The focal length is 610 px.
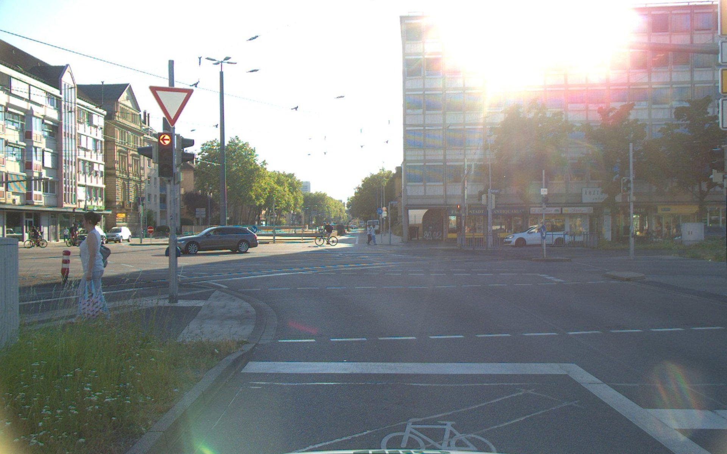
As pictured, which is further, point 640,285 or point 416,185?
point 416,185

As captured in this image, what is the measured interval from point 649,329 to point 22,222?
66.5m

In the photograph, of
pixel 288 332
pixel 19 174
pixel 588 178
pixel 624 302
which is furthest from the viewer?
pixel 19 174

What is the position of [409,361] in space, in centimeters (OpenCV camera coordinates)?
(45, 149, 693)

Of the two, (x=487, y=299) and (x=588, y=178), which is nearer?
(x=487, y=299)

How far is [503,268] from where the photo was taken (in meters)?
20.6

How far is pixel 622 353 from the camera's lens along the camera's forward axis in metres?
7.42

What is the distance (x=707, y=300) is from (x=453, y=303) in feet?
17.2

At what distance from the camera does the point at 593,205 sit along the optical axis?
54400 millimetres

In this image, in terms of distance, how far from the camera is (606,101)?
5418 centimetres

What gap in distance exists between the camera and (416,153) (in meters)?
55.4

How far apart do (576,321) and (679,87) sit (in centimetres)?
5158

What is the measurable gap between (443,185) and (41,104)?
43765mm

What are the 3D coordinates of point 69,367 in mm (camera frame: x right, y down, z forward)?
(-2509, 1151, 5119)

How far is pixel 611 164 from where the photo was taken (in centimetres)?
4916

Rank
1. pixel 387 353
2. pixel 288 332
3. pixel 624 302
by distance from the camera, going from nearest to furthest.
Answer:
pixel 387 353 → pixel 288 332 → pixel 624 302

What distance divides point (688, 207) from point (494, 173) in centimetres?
1675

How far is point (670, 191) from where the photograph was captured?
47.9 m

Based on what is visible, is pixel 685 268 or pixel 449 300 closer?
pixel 449 300

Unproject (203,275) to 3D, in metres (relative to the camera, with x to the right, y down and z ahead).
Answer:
(-5.09, 1.53, 18.78)

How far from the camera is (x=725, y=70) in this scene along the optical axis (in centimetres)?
1306

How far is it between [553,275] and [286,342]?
1208 centimetres

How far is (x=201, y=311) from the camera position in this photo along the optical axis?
1079 cm
